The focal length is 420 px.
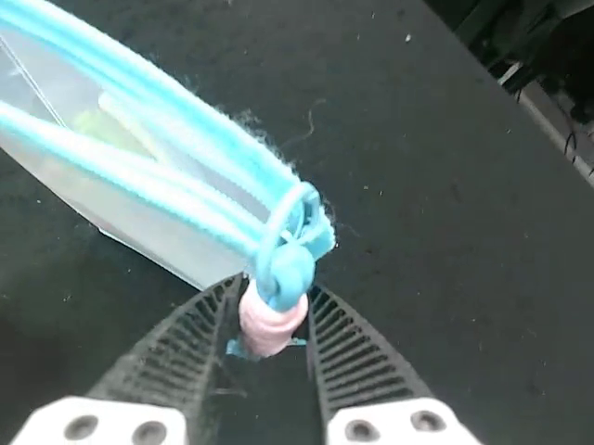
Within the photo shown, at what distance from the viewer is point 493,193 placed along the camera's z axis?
0.38 m

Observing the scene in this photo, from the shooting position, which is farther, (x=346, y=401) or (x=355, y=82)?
(x=355, y=82)

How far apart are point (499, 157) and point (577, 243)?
10.5cm

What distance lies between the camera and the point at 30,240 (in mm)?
278

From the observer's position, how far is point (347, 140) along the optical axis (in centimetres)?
36.0

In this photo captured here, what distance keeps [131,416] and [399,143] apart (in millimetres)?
340

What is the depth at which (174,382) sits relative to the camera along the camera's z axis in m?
0.09

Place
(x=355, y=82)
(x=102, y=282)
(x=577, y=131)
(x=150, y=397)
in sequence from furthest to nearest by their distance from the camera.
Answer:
(x=577, y=131) → (x=355, y=82) → (x=102, y=282) → (x=150, y=397)

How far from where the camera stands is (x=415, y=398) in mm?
86

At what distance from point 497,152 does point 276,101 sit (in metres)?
0.21

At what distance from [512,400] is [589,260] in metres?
0.15

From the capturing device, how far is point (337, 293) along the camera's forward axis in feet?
1.04

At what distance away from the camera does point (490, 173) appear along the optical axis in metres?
0.39

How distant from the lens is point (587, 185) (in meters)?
0.41

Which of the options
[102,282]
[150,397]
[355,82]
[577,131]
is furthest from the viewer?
[577,131]

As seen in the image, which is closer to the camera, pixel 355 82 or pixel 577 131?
pixel 355 82

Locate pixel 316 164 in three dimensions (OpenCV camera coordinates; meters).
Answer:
(0.020, -0.043, 0.346)

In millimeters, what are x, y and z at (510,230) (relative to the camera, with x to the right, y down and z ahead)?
(193, 12, 372)

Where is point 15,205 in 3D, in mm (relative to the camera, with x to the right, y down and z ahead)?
(-184, -8, 282)

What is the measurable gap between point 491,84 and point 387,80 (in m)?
0.11

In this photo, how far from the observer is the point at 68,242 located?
28.3cm

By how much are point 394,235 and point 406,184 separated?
0.05m
